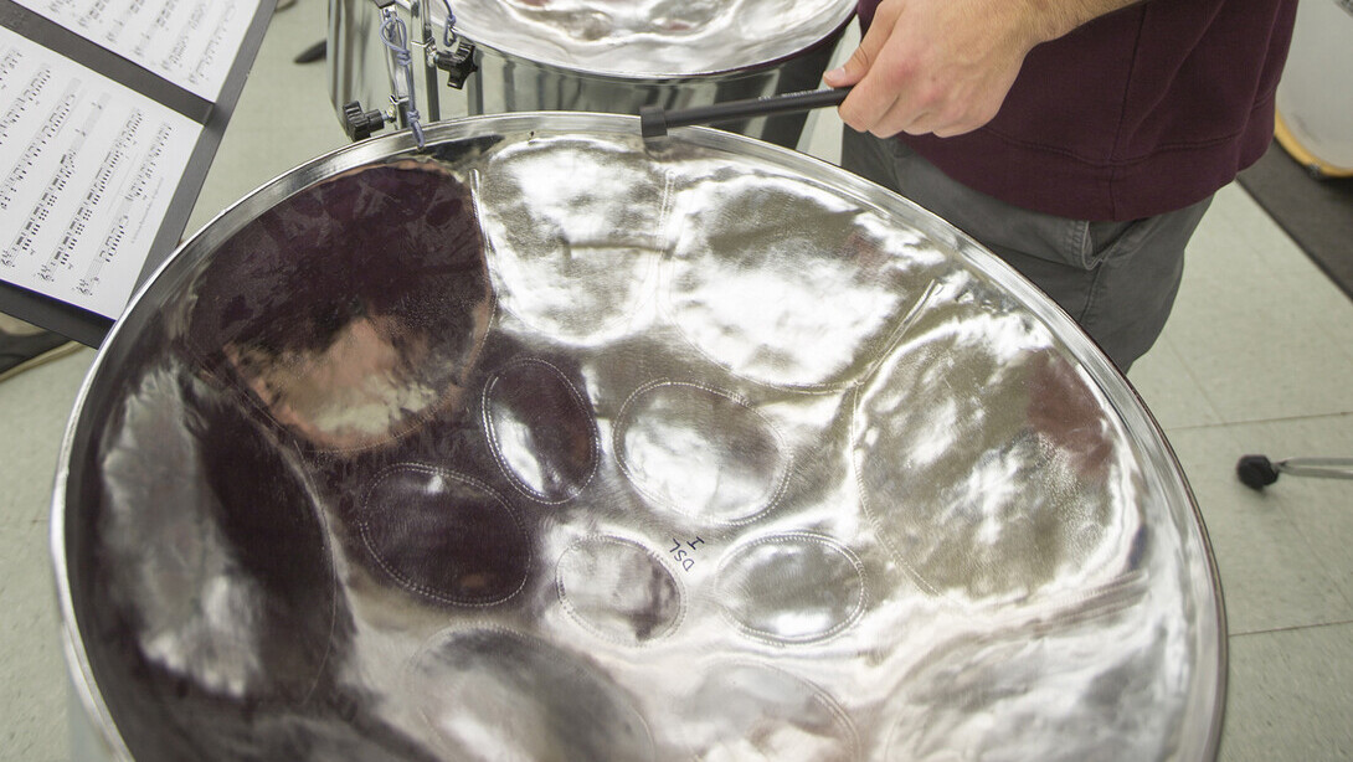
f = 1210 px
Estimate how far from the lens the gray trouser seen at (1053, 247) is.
Looks like 86.4 cm.

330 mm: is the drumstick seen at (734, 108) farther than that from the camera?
Yes.

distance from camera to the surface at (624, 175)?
I'd estimate 84.8 cm.

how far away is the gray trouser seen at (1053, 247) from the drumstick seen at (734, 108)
The distance is about 26.0 cm.

